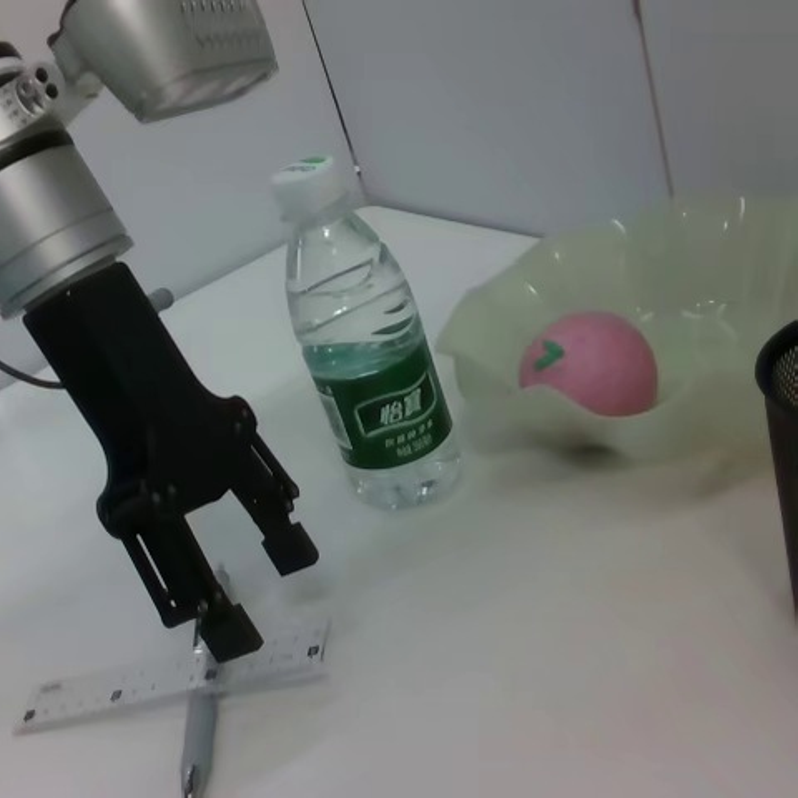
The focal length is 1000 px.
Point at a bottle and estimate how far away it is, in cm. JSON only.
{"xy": [374, 356], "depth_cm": 47.2}
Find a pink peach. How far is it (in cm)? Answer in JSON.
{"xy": [591, 364], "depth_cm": 47.5}
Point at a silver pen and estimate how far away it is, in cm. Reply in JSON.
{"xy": [201, 732], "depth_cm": 41.8}
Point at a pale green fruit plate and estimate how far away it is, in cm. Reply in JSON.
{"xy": [715, 250], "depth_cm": 56.2}
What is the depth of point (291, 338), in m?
0.758
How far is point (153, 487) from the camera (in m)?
0.369
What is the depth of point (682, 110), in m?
0.579
